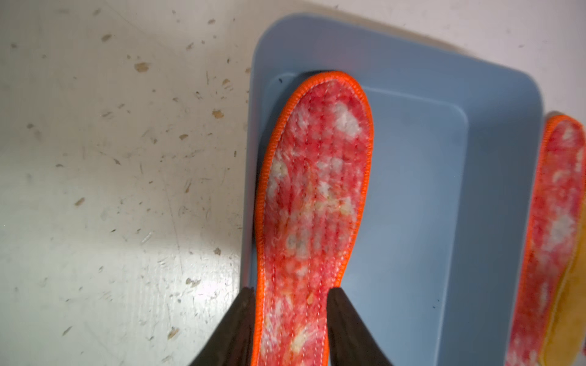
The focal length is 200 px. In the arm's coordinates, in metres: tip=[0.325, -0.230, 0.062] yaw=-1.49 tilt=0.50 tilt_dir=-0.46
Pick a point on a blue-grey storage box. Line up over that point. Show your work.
Blue-grey storage box: pixel (430, 281)
Where the gripper would land: (277, 264)
Error right in the image ~ 0.130 m
Error up in the image ~ -0.031 m
Image right, in the arm's axes = (cos(yaw), sin(yaw)) = (cos(-1.49), sin(-1.49)) = (0.081, -0.997)
Image up, in the arm's axes = (-sin(yaw), cos(yaw)) = (0.997, 0.081)
Move = error right * image right + error up * image up = 0.130 * (0.081, -0.997) + (-0.031) * (0.997, 0.081) = (-0.020, -0.132) m
New position = tip + move = (0.325, -0.230) + (-0.020, -0.132) = (0.305, -0.362) m
Distance to move = sqrt((-0.020)**2 + (-0.132)**2) = 0.134 m
Lined up already (within 0.02 m)? 0.134 >= 0.02, so no
